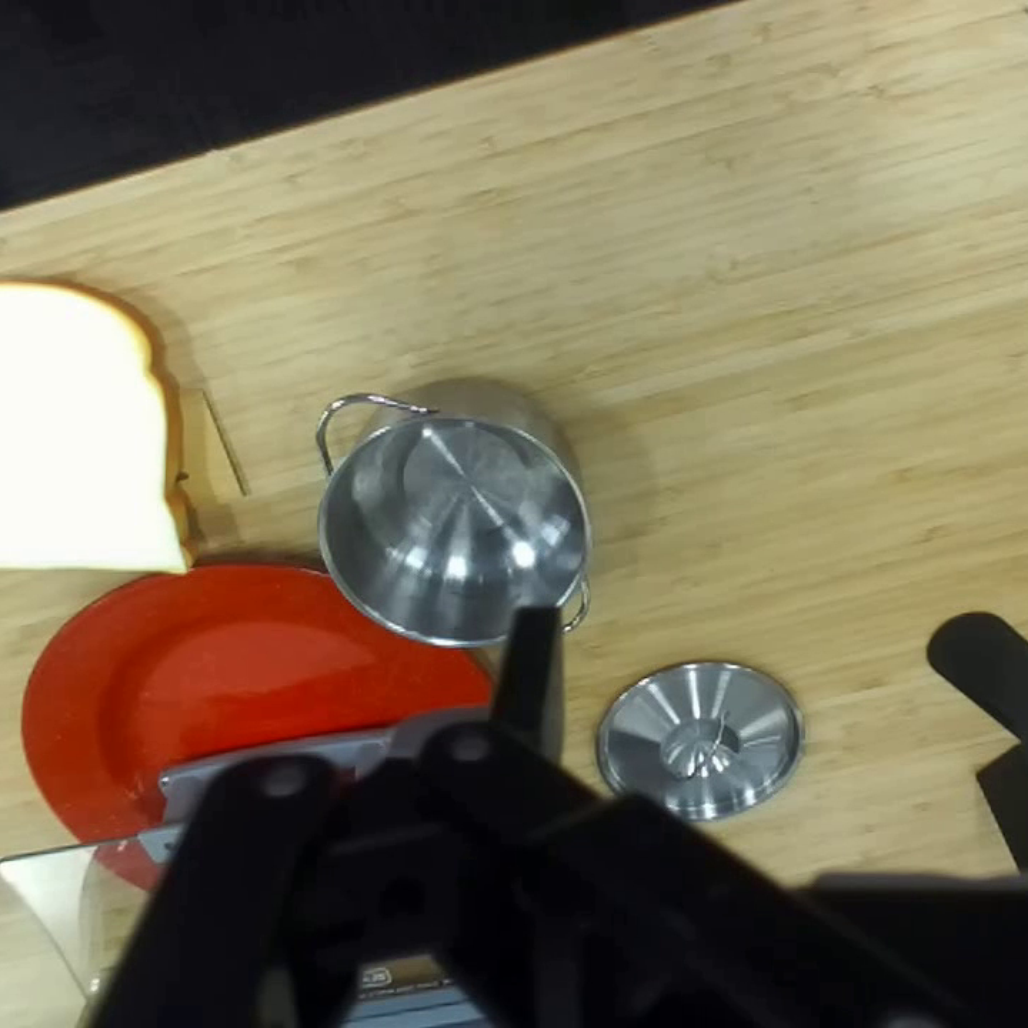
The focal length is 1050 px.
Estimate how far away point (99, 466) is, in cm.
48.0
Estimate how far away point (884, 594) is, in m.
0.58
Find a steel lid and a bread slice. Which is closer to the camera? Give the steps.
Steel lid: pixel (701, 740), depth ≈ 61.6 cm
Bread slice: pixel (47, 427), depth ≈ 47.2 cm
Depths: 47.2 < 61.6
Closer to the camera: bread slice
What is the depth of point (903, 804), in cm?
66.5
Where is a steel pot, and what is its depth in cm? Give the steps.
Location: (454, 537)
Opposite edges: (431, 384), (471, 646)
Apparent size = √((471 − 431)² + (646 − 384)²) = 265 px
Physical size ≈ 12.7 cm
Distance from the camera = focal length × physical size ÷ apparent size = 1050 × 12.7 ÷ 265 = 50.3 cm
